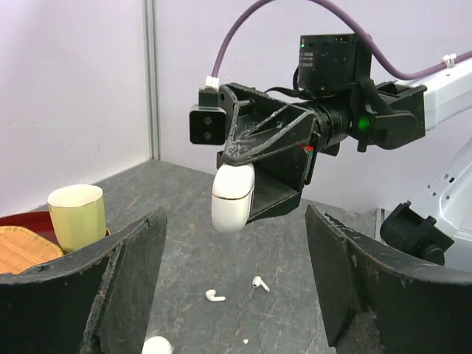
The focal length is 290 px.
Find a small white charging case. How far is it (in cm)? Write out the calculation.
Location: (233, 184)
Edges: (230, 232), (235, 166)
Span in pixels = sqrt((235 - 230)^2 + (232 - 166)^2) = 66 px
True span: about 4.1 cm
Depth = focal length * true span / span in pixels = 290 * 4.1 / 66 = 18.0 cm
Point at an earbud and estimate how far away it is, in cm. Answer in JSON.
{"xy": [258, 282], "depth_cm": 47.9}
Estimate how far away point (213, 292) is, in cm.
45.3
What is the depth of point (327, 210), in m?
0.740
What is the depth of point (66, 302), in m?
0.063
